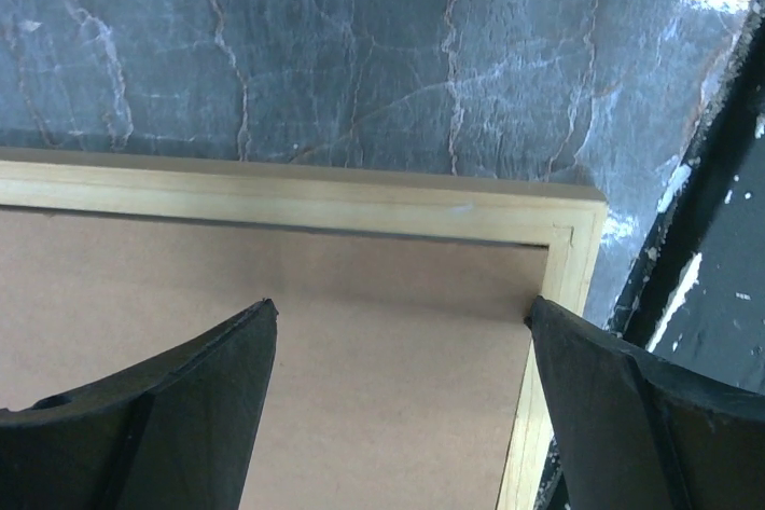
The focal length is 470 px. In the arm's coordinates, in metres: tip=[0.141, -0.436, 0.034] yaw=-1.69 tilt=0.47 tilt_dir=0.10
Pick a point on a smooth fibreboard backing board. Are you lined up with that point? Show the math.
Smooth fibreboard backing board: pixel (81, 291)
Going straight down, the gripper lands at: (406, 299)
Offset right in the picture ≈ -0.117 m
Offset up in the picture ≈ -0.003 m
Picture right, in the arm's axes = (cos(yaw), sin(yaw)) = (cos(-1.69), sin(-1.69)) = (-0.119, -0.993)
Picture up, in the arm's axes = (-sin(yaw), cos(yaw)) = (0.993, -0.119)
Move = offset right × picture right + offset up × picture up = -0.117 × (-0.119, -0.993) + (-0.003) × (0.993, -0.119) = (0.011, 0.117) m
New position = tip + move = (0.141, -0.436) + (0.011, 0.117) = (0.152, -0.319) m
Length of the move = √(0.011² + 0.117²) = 0.118 m
Lined up (within 0.02 m)? 0.118 ≥ 0.02, so no
